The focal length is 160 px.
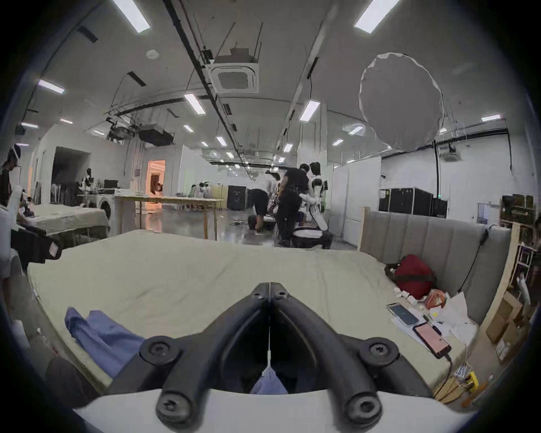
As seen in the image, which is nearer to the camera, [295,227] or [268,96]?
[295,227]

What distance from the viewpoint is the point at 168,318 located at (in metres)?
0.322

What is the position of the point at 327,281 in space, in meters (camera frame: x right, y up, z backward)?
(0.260, -0.297, -0.665)

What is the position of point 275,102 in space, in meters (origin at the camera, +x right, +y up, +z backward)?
(0.209, 4.727, -5.534)

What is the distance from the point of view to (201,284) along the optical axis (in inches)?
21.30

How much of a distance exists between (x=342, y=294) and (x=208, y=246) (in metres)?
0.869

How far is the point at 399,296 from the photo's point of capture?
472mm

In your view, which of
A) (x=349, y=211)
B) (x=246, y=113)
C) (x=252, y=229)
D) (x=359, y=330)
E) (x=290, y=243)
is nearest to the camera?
(x=359, y=330)

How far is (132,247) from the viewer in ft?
2.468

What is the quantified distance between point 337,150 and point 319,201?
6482mm

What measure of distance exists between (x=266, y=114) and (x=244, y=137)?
6.689 feet

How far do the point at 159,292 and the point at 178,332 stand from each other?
213 mm

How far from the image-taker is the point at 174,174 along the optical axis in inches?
243.84

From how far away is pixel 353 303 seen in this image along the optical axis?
1.569ft

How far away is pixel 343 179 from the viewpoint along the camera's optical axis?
3434mm

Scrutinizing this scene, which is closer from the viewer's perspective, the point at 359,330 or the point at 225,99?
the point at 359,330

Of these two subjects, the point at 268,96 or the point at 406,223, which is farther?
the point at 268,96

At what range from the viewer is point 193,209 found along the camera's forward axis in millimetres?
6508

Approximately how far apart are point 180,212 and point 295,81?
21.550ft

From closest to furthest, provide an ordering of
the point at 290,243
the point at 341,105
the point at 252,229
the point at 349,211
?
the point at 290,243 < the point at 349,211 < the point at 252,229 < the point at 341,105

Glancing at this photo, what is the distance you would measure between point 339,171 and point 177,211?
6.184m

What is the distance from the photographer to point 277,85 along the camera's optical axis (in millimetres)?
4406

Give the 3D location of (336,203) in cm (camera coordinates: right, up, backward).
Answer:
(163.0, 32.1, -377.2)
